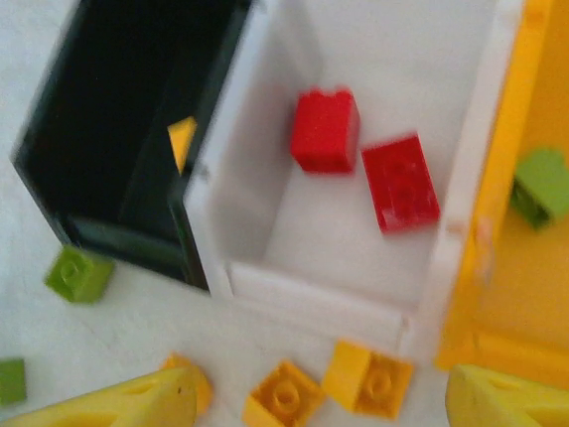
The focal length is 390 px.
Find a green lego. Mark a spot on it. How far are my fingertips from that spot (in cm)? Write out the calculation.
Where the fingertips would meet: pixel (319, 386), depth ≈ 9.3 cm
Green lego: pixel (77, 277), depth ≈ 26.1 cm
Ahead = object depth - fingertip depth = 26.1 - 9.3 = 16.8 cm
Right of the fingertips ≈ -16.0 cm
Down from the fingertips ≈ -1.0 cm
Straight-line distance = √(ahead² + right² + down²) = √(16.8² + (-16.0)² + (-1.0)²) = 23.2 cm
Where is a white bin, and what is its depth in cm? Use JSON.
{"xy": [292, 243], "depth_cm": 24.2}
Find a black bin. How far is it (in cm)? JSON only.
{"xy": [142, 65], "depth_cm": 27.1}
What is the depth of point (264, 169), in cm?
21.9
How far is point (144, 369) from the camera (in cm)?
25.7
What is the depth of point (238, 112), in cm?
18.4
